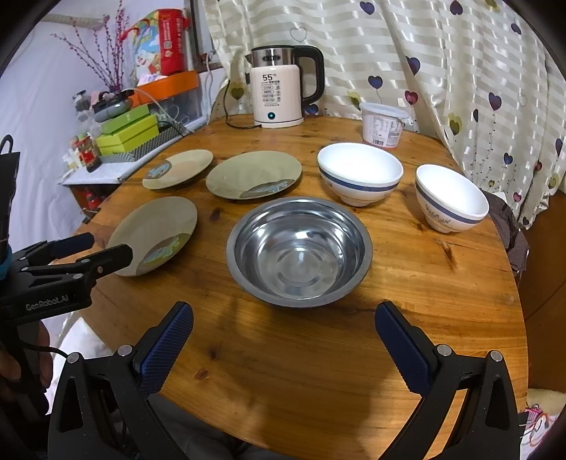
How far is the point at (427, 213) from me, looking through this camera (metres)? Roughly 0.223 meters.
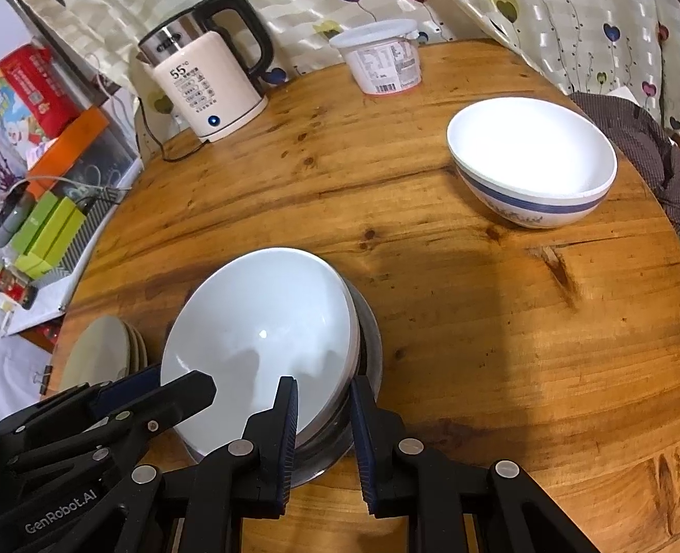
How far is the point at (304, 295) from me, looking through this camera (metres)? Roughly 0.168 meters.
